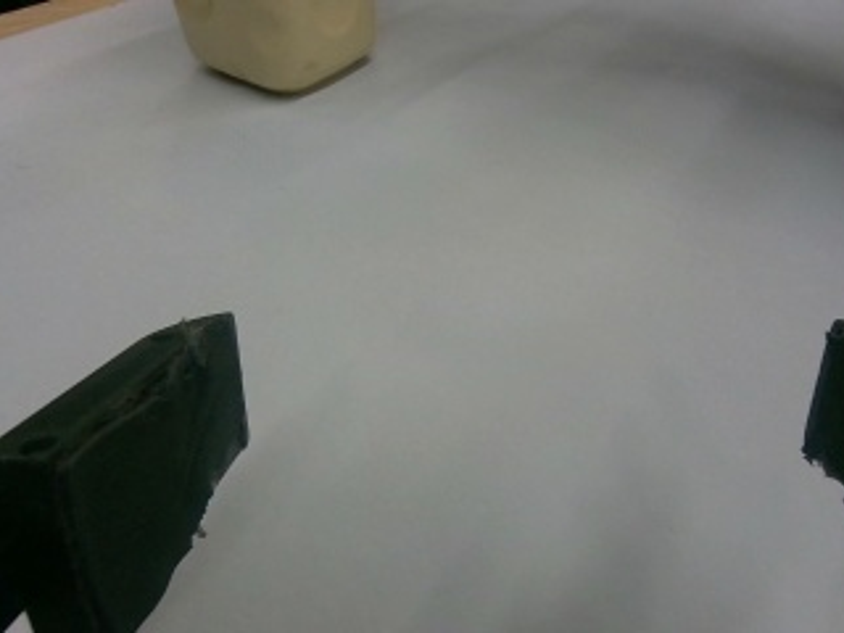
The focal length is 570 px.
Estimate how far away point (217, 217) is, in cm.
23.0
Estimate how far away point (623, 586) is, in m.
0.142
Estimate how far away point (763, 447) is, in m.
0.170
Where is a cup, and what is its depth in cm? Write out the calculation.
Location: (275, 40)
Edges: (191, 47), (373, 47)
Size in pixels = 373 − 191 = 182 px
True size ≈ 9.5 cm
Depth = focal length × true size / size in pixels = 570 × 9.5 / 182 = 29.8 cm
